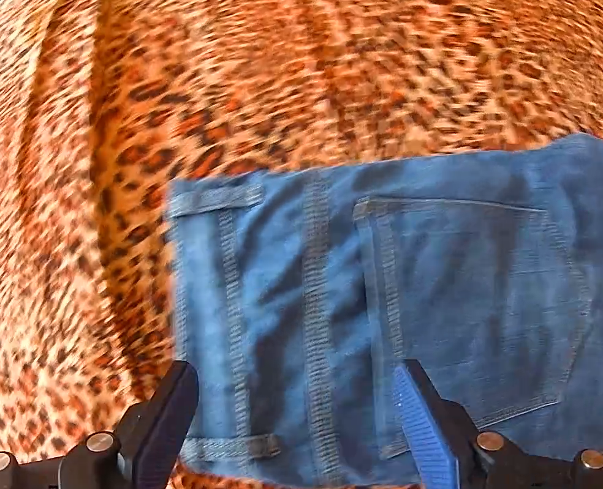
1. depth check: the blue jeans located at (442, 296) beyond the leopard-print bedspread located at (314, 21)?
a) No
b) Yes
a
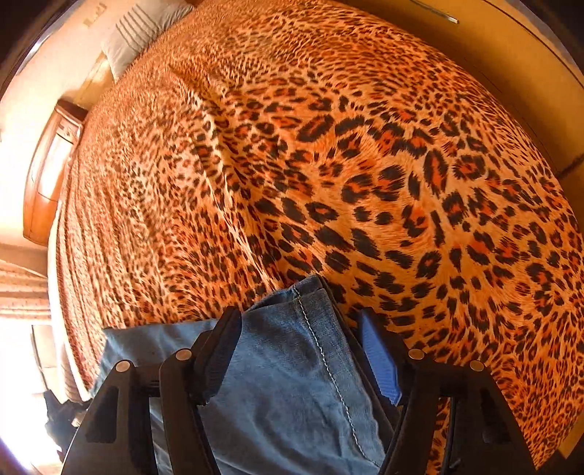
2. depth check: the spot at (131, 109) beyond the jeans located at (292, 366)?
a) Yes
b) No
a
